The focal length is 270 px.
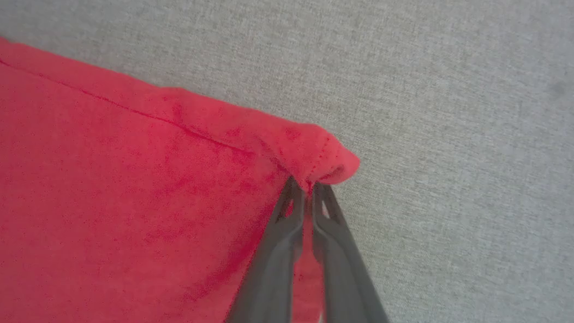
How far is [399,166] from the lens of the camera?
13.4 centimetres

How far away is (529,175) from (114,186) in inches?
8.26

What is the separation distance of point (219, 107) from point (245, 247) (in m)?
0.066

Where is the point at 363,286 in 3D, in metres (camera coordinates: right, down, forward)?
(0.018, 0.028, 0.061)

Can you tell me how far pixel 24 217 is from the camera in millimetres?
124

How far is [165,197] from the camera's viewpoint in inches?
4.95

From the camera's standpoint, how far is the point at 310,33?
135mm

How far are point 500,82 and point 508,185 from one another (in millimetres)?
56

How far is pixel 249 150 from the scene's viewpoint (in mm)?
125

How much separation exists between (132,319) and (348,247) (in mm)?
115

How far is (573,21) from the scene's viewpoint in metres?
0.143

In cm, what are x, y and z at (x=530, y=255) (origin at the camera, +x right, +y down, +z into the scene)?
(13.1, 5.1, 13.7)

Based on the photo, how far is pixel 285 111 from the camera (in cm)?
13.2

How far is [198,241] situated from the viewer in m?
0.126

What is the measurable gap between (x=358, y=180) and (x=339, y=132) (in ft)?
0.085

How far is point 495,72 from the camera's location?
0.453ft

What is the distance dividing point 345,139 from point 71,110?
0.426ft

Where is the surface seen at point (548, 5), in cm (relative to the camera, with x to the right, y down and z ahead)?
(15.2, -9.1, 14.2)
